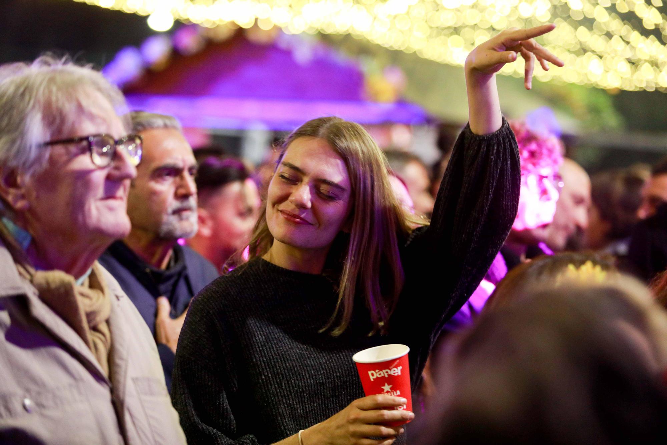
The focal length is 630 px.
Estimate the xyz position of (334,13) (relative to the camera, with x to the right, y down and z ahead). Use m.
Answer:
(0.01, -2.87, 8.65)

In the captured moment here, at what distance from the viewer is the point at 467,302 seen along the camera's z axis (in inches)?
109

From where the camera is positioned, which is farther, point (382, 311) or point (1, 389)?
point (382, 311)

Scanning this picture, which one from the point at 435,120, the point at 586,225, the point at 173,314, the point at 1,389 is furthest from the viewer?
the point at 435,120

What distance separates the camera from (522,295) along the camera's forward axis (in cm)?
104

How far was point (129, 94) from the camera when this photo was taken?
384 inches

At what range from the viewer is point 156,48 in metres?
9.58

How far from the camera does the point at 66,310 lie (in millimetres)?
1651

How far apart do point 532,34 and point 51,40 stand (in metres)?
8.23

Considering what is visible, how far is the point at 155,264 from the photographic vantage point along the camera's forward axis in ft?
10.3

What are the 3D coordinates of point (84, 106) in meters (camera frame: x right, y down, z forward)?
(-0.70, -0.33, 1.77)

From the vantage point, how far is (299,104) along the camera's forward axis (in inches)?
414

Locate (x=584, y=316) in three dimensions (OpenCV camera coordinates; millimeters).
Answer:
(369, 138, 923)

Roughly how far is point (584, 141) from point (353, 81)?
15.6 feet

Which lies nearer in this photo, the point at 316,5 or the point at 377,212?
the point at 377,212

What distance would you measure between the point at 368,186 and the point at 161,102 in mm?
8498

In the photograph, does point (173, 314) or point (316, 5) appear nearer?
point (173, 314)

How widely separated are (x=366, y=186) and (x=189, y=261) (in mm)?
1427

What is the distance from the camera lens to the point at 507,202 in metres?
1.95

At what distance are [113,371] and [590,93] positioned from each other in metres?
12.5

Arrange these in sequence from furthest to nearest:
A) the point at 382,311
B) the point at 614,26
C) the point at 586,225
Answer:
1. the point at 614,26
2. the point at 586,225
3. the point at 382,311

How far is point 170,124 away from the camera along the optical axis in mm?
3359

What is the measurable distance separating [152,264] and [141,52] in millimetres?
7266
